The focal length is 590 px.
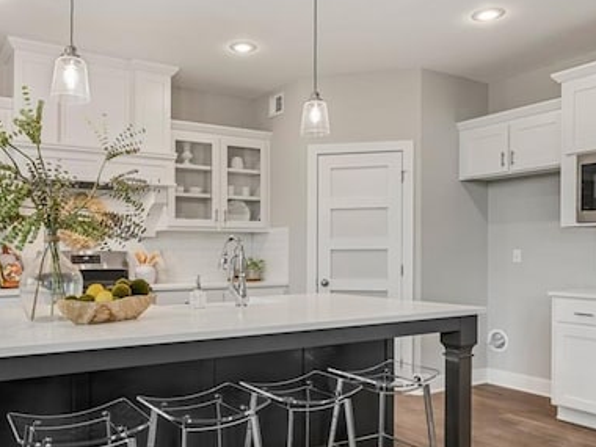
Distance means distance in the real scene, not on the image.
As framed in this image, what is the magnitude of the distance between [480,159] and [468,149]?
0.16 m

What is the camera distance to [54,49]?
4.18m

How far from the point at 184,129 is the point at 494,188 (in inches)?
111

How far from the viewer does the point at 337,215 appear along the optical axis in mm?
5155

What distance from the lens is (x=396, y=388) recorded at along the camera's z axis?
2.62 m

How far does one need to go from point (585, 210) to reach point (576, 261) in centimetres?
67

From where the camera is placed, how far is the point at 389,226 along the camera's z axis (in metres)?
5.04

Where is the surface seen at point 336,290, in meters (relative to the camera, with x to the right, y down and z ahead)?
(0.33, 0.59, 5.11)

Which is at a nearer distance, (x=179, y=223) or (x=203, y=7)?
(x=203, y=7)

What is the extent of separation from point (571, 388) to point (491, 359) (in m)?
1.22

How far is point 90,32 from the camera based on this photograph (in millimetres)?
4011

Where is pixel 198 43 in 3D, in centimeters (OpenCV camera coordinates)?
(-74, -134, 434)

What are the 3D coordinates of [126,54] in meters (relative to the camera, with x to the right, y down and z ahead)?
(-1.33, -1.31, 4.47)

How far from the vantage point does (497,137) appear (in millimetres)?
4989

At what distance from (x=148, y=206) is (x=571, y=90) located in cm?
332

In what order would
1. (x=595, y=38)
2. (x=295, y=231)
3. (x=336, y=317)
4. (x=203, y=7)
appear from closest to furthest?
(x=336, y=317)
(x=203, y=7)
(x=595, y=38)
(x=295, y=231)

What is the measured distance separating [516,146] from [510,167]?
17 centimetres

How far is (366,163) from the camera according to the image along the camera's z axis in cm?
510

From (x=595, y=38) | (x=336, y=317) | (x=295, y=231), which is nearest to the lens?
(x=336, y=317)

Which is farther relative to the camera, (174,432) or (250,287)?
(250,287)

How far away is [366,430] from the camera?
3.23 m

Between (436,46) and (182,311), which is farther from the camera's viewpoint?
(436,46)

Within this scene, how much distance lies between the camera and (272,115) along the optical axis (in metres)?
5.61
